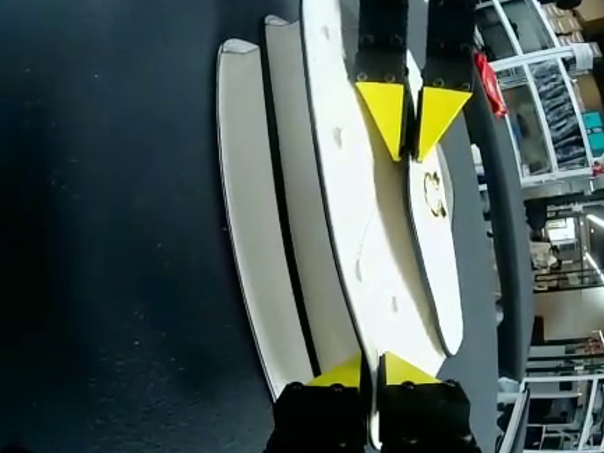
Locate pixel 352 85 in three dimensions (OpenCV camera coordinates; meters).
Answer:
(0.018, -0.059, 0.113)

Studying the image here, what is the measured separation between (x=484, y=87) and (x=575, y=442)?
4085mm

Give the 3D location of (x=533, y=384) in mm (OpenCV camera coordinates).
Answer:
(2311, 1665, 2022)

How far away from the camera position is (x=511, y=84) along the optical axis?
7.598 feet

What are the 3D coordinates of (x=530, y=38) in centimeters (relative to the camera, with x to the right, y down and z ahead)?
(222.9, -212.0, 193.9)

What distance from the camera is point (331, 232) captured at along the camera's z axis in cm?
9.2

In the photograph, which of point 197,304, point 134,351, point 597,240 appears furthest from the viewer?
point 597,240

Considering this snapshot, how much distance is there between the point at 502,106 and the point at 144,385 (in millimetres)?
1451

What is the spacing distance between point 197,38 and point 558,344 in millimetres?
3653

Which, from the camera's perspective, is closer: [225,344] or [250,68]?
[225,344]

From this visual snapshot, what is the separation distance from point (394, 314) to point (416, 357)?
32 mm

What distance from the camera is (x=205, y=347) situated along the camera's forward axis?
109 mm

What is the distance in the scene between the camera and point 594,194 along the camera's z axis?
61.92 inches

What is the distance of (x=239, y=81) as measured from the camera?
138 mm

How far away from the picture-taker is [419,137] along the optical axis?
0.122 m

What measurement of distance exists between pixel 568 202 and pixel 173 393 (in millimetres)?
2666

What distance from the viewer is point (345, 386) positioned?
7.9cm

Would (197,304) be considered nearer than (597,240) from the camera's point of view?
Yes

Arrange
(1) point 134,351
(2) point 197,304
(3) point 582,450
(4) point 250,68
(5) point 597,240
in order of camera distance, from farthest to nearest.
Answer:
1. (5) point 597,240
2. (3) point 582,450
3. (4) point 250,68
4. (2) point 197,304
5. (1) point 134,351

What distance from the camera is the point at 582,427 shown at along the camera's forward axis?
158.1 cm

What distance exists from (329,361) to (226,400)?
0.054 m

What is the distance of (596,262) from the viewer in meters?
2.970

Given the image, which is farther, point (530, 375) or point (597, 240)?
point (597, 240)
